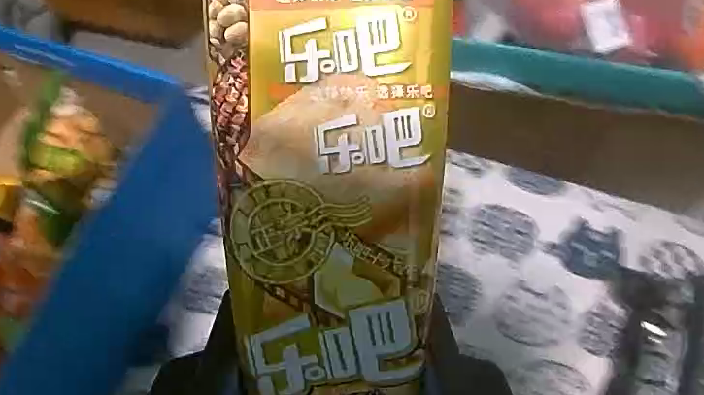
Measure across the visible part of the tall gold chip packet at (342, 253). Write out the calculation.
Physical span ≈ 3.3 cm
Edges: (227, 261), (436, 247)
Span in pixels = √((436 - 227)² + (261 - 247)²) = 209 px
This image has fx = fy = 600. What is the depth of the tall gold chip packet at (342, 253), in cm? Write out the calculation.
Distance from the camera = focal length · physical span / span in pixels = 600 · 3.3 / 209 = 9.5 cm
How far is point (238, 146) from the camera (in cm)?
9.1
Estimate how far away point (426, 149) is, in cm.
9.2
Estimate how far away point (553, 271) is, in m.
0.329
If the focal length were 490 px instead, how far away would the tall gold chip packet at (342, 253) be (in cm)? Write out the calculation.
Distance from the camera = focal length · physical span / span in pixels = 490 · 3.3 / 209 = 7.7 cm
